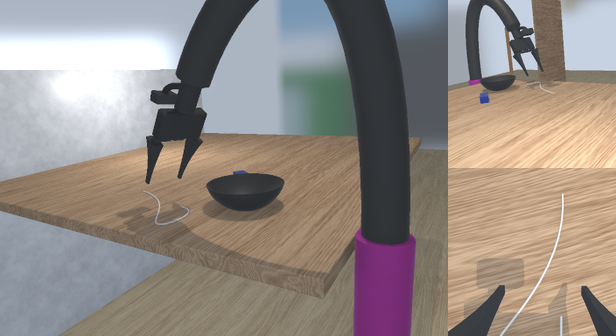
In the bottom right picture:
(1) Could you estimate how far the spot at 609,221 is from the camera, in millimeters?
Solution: approx. 251 mm
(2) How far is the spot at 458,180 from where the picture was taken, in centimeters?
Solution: approx. 31.5 cm
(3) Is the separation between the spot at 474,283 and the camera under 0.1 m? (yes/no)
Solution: no
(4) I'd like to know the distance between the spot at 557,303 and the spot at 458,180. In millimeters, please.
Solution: approx. 284 mm
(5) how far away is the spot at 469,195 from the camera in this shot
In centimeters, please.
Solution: approx. 30.1 cm
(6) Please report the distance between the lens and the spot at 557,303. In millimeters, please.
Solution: approx. 226 mm
